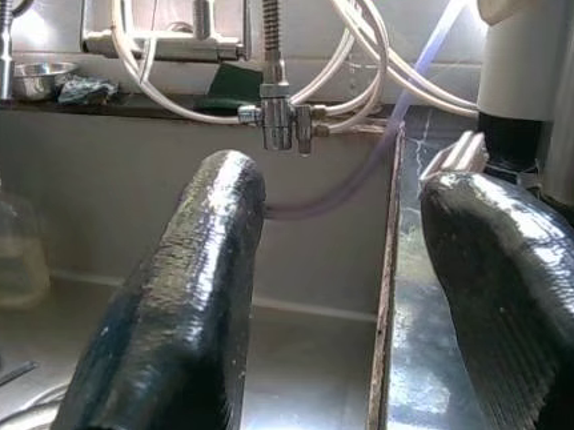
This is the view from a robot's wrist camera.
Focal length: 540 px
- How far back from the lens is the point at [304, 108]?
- 41.9 centimeters
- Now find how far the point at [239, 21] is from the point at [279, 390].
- 37.4 centimeters
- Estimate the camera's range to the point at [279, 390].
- 52.1 centimeters
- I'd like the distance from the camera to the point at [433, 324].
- 23.4 centimeters
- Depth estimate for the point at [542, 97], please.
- 39.6 centimeters
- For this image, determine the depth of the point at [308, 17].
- 53.6 centimeters
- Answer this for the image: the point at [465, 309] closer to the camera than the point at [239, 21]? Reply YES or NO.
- YES
